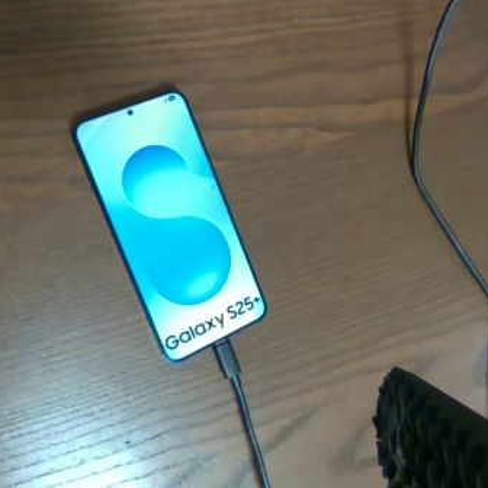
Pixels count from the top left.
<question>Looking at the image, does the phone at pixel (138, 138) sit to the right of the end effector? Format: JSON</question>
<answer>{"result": false}</answer>
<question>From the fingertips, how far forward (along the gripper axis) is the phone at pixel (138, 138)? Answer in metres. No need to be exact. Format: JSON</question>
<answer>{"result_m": 0.21}</answer>
